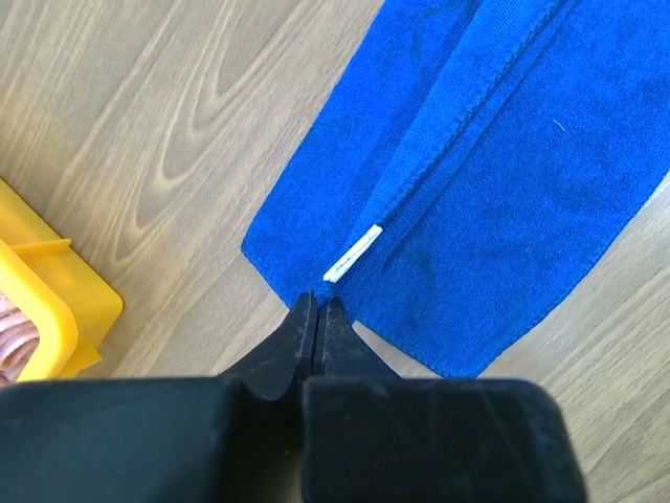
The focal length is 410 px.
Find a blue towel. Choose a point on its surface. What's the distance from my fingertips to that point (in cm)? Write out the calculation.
Where the fingertips would meet: pixel (321, 302), depth ≈ 14.9 cm
Blue towel: pixel (492, 131), depth ≈ 18.6 cm
Forward = object depth - fingertip depth = 18.6 - 14.9 = 3.7 cm
Right of the fingertips ≈ 7.6 cm
Down from the fingertips ≈ -7.4 cm
Distance = √(forward² + right² + down²) = √(3.7² + 7.6² + (-7.4)²) = 11.2 cm
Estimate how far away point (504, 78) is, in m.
0.180
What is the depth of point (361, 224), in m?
0.198
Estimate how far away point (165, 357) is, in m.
0.255
